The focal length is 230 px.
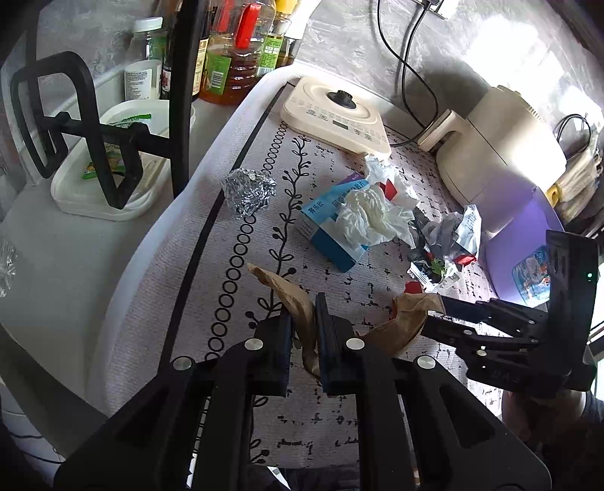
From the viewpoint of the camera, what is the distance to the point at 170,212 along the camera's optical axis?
14.1 cm

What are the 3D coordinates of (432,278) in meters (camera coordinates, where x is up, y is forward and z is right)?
(-0.036, 0.207, 0.132)

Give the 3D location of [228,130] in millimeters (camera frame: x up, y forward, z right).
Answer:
(111, 203, -73)

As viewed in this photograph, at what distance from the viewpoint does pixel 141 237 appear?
0.150 metres

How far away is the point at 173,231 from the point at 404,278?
219 mm

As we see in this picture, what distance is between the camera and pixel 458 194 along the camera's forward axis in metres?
0.355

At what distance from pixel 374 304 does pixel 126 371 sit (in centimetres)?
20.3

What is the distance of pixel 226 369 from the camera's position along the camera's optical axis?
64 millimetres

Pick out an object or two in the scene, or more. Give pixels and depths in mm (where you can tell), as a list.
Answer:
- cream cooker (336, 113): 317 mm
- crumpled brown paper (295, 298): 113 mm
- black rack (94, 132)
- air fryer (498, 159)
- purple bin (510, 257)

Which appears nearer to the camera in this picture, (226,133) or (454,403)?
(454,403)

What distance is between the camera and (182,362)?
0.064m

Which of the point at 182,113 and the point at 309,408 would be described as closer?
the point at 182,113

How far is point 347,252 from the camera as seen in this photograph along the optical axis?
18.6cm

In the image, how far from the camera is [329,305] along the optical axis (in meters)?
0.180

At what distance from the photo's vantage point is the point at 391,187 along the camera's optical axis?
249 mm

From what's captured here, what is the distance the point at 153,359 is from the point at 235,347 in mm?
89

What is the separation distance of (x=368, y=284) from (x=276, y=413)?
13.5 centimetres
